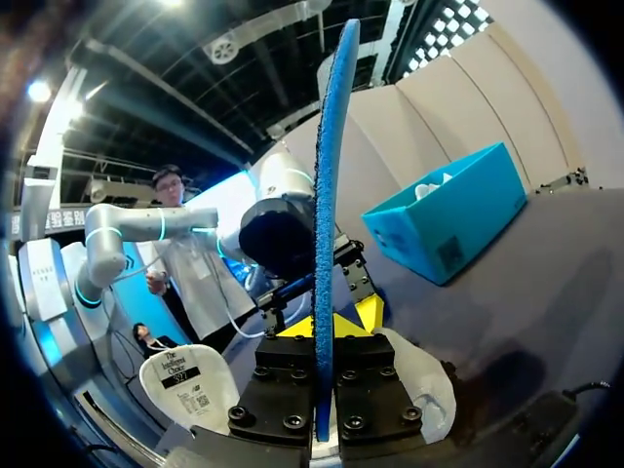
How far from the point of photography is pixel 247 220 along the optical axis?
0.19m

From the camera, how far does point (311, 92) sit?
460.1cm

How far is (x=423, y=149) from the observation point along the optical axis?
1.71 metres

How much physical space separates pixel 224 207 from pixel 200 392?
6.157 ft

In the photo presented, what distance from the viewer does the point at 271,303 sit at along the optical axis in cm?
22.2

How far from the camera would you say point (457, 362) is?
14.7 centimetres

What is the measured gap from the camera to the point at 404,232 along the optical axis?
0.34 m

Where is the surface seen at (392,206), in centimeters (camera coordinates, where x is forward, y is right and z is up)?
(63.6, 21.4, 10.9)

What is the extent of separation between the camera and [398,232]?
1.189 feet

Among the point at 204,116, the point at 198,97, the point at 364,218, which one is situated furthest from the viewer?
the point at 204,116

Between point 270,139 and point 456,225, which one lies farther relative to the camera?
point 270,139

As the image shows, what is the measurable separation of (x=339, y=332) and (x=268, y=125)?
20.733 feet

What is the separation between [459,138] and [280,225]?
2.26 m

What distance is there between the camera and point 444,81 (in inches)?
55.02

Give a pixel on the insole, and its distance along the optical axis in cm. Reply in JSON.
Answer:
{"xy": [325, 194], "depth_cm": 7.2}

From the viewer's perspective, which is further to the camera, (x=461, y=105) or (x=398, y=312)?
(x=461, y=105)

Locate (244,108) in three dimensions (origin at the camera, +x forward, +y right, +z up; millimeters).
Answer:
(4142, -2076, 3325)

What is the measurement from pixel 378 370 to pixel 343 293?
1.536 feet
